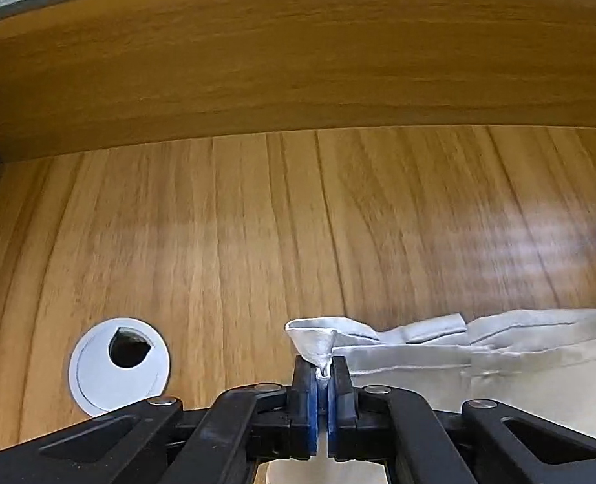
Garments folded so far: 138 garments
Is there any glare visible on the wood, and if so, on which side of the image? Yes, there is a soft, pale glare on the wood toward the right side.
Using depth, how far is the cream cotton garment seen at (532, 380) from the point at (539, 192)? Roughly 0.135 m.
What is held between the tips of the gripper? A fold of pale fabric is pinched between the gripper's tips.
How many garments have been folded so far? 138 garments
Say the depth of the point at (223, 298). Roughly 0.266 m.
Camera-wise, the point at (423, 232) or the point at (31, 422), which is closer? The point at (31, 422).
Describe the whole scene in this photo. A black two-fingered gripper pinches the edge of a pale cloth item on a wood-grain surface. A round, light grey cable-hole cover sits to the left, and a wooden panel runs along the top of the view.
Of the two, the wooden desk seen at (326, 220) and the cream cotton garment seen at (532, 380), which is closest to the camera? The cream cotton garment.
